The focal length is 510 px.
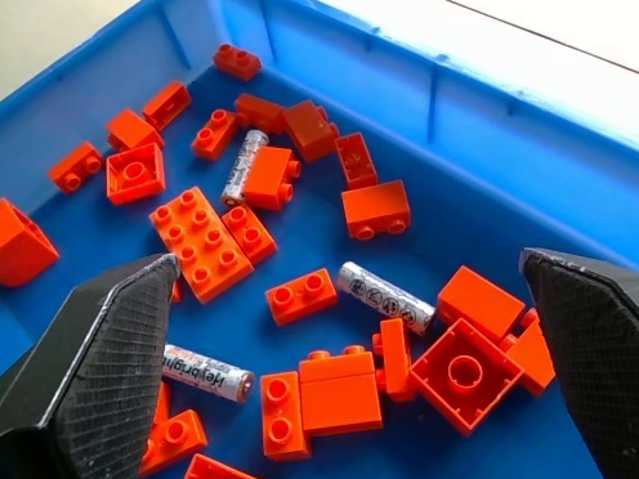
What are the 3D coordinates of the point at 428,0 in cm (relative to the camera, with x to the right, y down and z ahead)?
(7.0, -15.4, 32.4)

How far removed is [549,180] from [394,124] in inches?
3.17

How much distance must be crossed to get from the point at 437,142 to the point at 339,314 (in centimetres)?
9.6

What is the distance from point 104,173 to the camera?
0.296 metres

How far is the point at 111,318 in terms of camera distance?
0.071 m

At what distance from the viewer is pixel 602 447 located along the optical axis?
0.076 metres

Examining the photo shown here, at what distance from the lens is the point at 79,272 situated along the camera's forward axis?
264 millimetres

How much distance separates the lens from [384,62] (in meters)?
0.237

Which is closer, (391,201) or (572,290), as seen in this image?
(572,290)

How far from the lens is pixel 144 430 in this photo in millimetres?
80

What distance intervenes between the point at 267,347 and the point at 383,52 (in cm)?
14.4

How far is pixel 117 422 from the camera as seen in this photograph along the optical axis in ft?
0.230

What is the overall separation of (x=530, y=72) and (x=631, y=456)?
0.828ft

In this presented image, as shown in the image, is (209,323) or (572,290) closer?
(572,290)

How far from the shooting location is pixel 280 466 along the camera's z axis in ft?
0.645

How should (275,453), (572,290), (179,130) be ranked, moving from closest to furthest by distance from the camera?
(572,290), (275,453), (179,130)

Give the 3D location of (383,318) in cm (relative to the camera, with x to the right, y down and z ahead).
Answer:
(2.7, 3.4, 22.1)

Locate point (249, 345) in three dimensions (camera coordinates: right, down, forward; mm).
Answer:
(-31, 47, 227)

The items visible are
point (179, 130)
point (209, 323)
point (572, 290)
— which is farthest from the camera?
point (179, 130)

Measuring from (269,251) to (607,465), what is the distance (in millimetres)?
186

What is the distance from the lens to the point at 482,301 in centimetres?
20.0

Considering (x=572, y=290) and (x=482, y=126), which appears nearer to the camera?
(x=572, y=290)

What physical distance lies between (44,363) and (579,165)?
0.659ft
